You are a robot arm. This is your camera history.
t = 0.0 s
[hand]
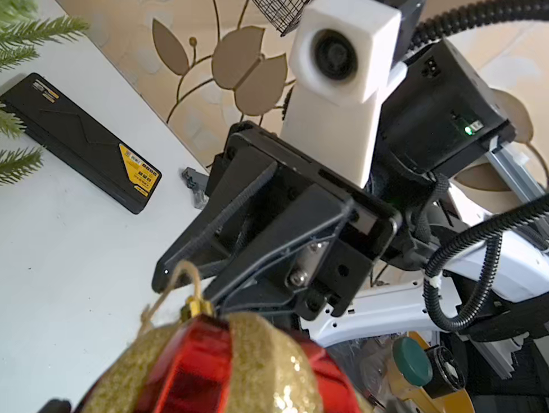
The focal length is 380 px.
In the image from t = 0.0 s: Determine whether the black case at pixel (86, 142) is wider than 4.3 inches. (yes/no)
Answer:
no
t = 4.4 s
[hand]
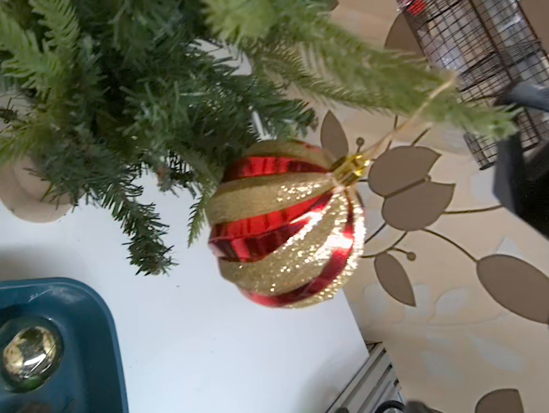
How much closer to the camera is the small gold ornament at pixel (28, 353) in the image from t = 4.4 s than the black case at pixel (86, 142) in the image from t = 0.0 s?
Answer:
11.0 inches
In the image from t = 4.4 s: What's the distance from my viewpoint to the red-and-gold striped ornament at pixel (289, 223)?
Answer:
roughly 7.0 inches
